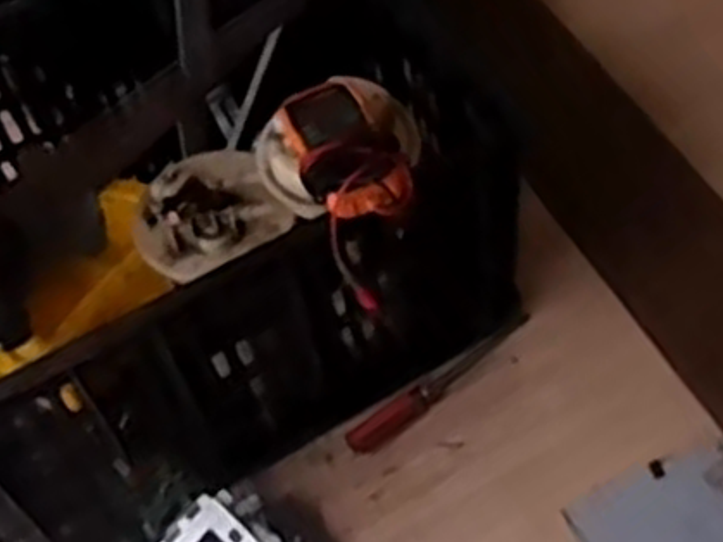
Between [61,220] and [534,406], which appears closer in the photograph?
[61,220]

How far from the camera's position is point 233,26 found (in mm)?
992

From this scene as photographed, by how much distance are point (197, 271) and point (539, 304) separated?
351mm

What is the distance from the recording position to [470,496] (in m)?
0.956

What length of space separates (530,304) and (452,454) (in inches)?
6.45

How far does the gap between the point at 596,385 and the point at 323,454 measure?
244 millimetres

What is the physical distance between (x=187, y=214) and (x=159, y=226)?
2.3 centimetres

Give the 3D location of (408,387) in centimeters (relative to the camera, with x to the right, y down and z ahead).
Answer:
(4.2, 10.0, 100.9)

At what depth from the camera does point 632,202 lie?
3.590 ft

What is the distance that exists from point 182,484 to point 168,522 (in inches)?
1.18

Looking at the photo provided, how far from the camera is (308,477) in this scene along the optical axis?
0.984m

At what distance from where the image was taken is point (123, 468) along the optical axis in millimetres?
879

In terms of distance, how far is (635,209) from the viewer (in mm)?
1090

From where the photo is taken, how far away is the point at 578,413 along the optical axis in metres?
0.985

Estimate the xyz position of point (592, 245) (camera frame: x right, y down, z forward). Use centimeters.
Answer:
(22.2, -2.4, 107.7)

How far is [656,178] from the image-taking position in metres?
1.108

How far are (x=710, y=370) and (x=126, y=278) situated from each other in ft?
1.674

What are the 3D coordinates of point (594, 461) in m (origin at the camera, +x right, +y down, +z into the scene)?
(0.195, 0.157, 0.961)

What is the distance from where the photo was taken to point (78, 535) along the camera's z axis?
935mm
